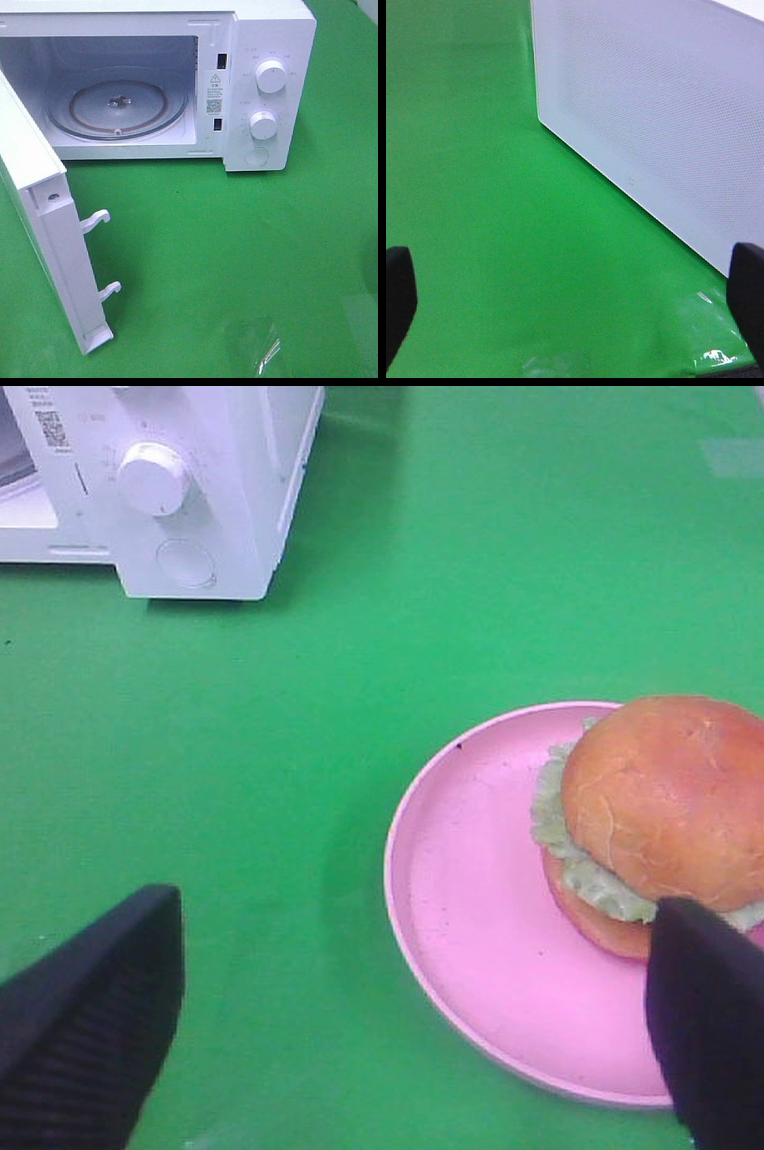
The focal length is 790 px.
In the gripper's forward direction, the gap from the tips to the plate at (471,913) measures 22.4 centimetres.
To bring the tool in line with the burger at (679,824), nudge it right.
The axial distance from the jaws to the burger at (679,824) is 17.4 centimetres.
